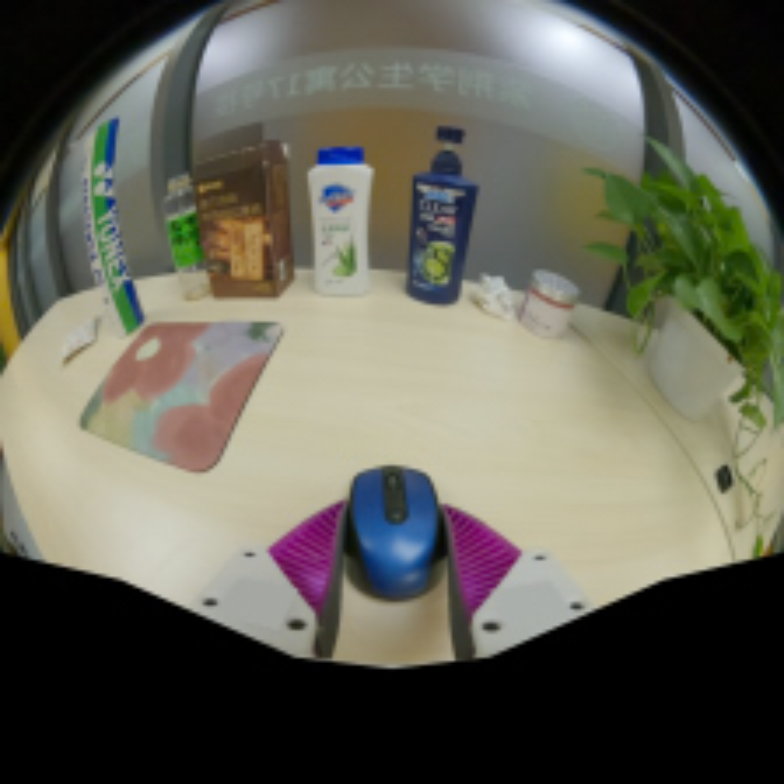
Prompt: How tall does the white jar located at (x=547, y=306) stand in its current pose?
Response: Around 6.8 cm

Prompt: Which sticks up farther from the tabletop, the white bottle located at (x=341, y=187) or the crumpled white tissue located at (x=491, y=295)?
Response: The white bottle

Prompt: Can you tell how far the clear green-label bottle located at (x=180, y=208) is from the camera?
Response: Around 29.6 cm

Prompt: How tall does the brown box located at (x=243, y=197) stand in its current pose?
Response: Around 21.0 cm

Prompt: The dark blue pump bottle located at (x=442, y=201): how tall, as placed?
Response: Around 19.8 cm

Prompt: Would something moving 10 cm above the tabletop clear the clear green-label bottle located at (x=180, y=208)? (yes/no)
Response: No

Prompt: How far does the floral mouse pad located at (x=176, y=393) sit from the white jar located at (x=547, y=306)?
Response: Around 43.8 cm

